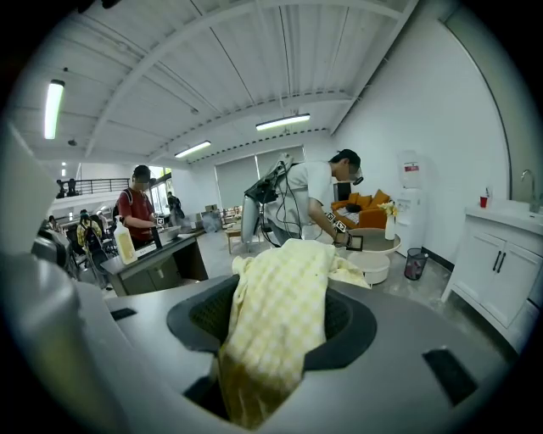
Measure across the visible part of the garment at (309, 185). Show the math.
True size: about 54.0 cm
Opposite edges: (278, 226), (327, 163)
Size in the image = sqrt((327 - 278)^2 + (226 - 163)^2) = 80 px
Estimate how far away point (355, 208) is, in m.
2.35
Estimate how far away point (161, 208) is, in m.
5.47
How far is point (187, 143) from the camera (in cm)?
298.1
